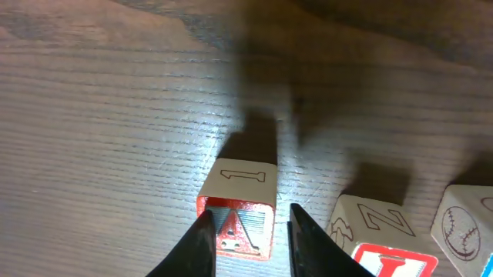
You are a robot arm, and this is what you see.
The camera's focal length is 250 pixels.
If the block @ x=239, y=191 drifted to the left in the image, would it gain clearance from the cube @ x=463, y=222? Answer: yes
To bring the cube @ x=463, y=222 toward the block @ x=239, y=191, should the gripper drag it rightward in the image? Answer: no
